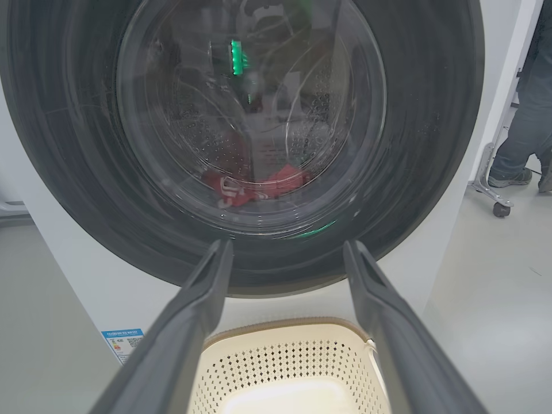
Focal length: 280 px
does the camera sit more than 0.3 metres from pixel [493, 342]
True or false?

True.

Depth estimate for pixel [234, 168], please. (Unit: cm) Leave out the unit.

40.9

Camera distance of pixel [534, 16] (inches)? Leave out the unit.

30.9

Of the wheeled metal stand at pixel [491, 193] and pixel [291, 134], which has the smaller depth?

pixel [291, 134]

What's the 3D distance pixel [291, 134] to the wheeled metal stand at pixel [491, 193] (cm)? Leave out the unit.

102.2

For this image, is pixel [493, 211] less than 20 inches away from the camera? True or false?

False.

